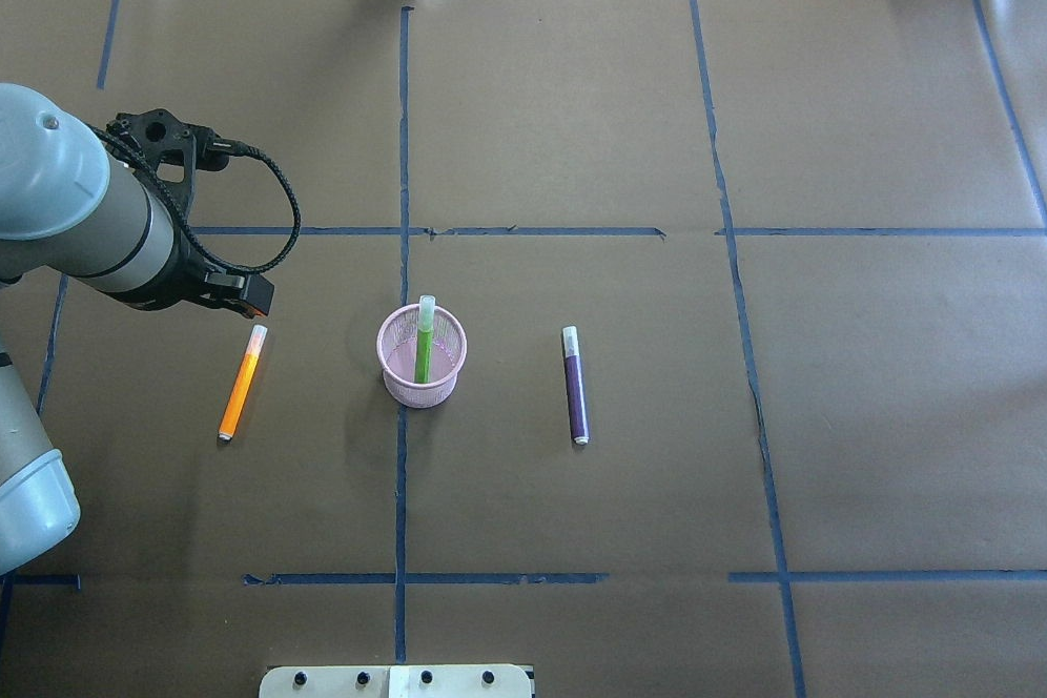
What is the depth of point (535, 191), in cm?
92.0
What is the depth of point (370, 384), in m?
0.83
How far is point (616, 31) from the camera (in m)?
1.01
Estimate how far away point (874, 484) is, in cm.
79.6
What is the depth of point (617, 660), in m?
0.73
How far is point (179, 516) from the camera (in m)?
0.78
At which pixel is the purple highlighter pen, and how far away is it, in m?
(571, 335), 0.852 m
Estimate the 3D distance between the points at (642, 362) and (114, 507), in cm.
60.2
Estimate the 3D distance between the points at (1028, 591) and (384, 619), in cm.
66.7
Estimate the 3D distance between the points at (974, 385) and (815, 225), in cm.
24.8
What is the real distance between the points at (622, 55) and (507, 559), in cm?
67.3
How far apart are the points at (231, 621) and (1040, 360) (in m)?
0.95
